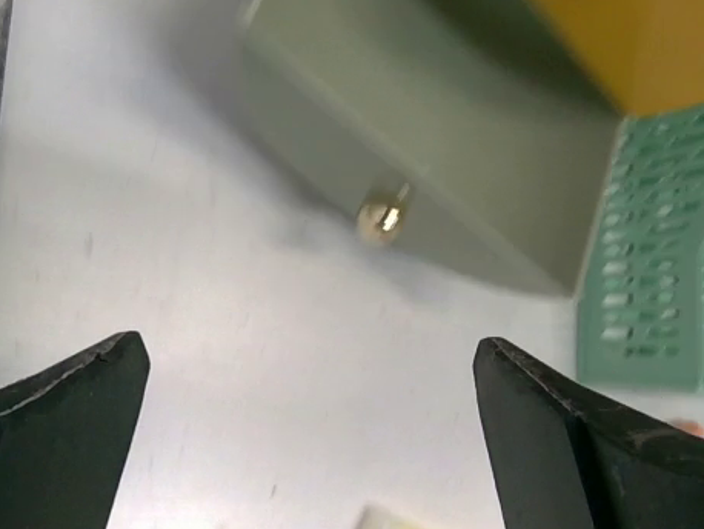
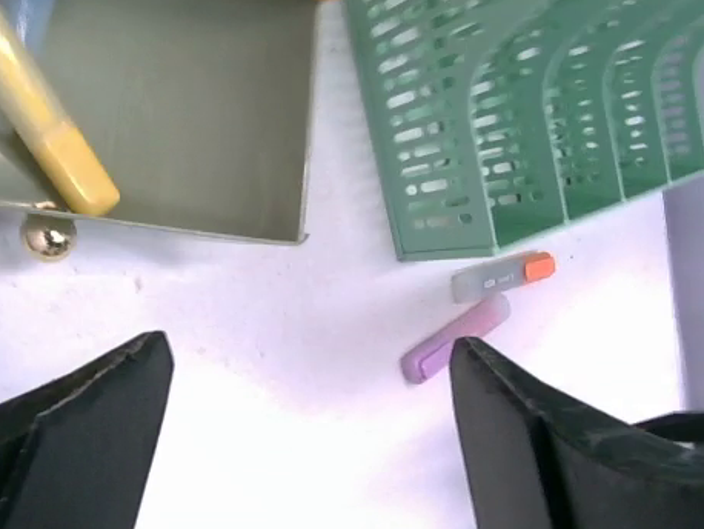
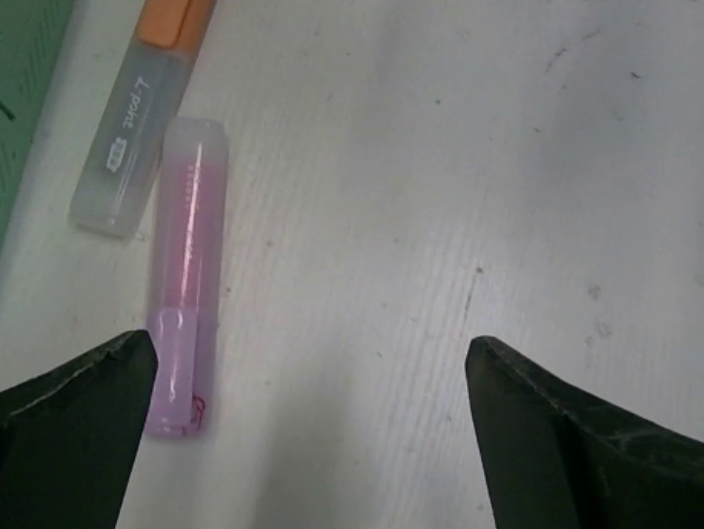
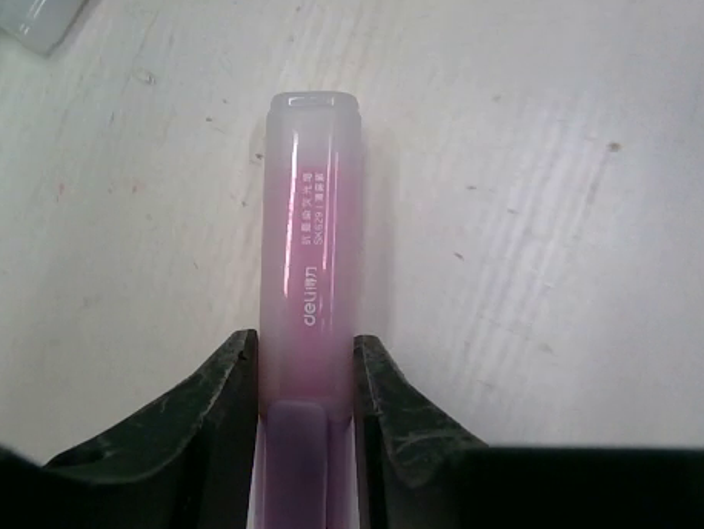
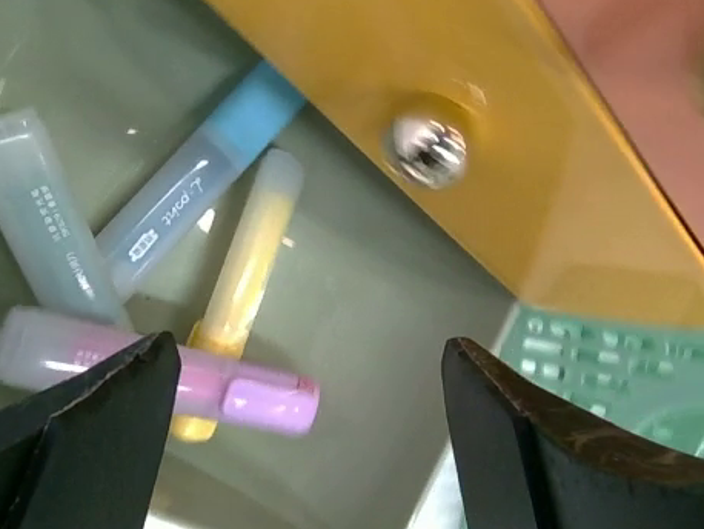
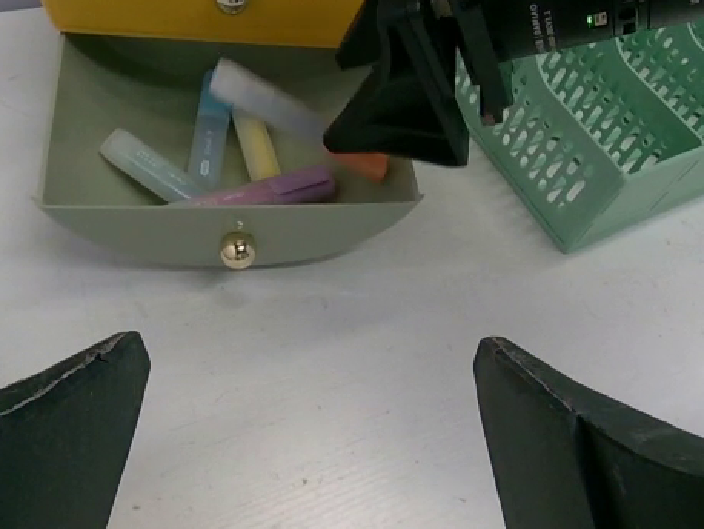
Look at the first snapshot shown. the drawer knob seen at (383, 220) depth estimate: 28.4cm
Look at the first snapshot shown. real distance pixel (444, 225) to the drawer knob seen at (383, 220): 2.8cm
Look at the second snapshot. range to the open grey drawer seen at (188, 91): 33.1cm
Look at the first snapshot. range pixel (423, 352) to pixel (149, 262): 17.4cm
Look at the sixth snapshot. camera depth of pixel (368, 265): 43.3cm
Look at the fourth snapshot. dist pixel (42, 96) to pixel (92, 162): 2.4cm
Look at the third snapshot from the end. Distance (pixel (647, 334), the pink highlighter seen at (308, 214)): 10.0cm
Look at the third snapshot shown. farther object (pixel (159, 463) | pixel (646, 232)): pixel (646, 232)
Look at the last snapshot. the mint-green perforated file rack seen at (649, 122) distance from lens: 46.1cm
